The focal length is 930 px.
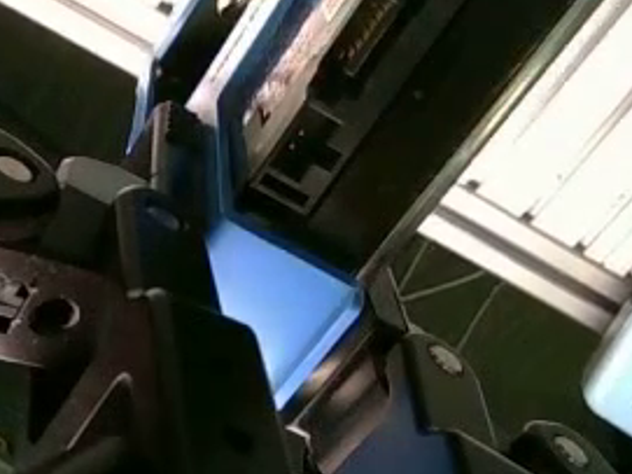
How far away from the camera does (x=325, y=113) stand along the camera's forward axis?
133 millimetres

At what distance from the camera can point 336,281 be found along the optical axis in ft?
0.445

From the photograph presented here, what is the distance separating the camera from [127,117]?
1384 millimetres

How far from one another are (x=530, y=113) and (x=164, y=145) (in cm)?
40.5

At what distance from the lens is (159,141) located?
0.486 ft

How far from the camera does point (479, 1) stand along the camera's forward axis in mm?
126

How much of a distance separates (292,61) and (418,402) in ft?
0.182

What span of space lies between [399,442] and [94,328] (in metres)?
0.040

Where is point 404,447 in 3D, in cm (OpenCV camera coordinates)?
(1.0, 2.6, 11.4)

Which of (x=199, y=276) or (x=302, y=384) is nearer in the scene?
(x=199, y=276)

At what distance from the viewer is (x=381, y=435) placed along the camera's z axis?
0.396 feet

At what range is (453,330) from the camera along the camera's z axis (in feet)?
5.370

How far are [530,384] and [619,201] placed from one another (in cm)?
121.2

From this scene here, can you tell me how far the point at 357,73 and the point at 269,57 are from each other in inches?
1.08

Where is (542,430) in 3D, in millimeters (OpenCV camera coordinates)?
(30, 26, 131)

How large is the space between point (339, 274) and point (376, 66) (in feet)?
0.099

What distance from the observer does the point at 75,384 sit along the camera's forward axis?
0.110 m

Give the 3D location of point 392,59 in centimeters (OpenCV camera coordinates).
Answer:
(1.0, -2.4, 13.0)

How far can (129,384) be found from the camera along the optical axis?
90 millimetres
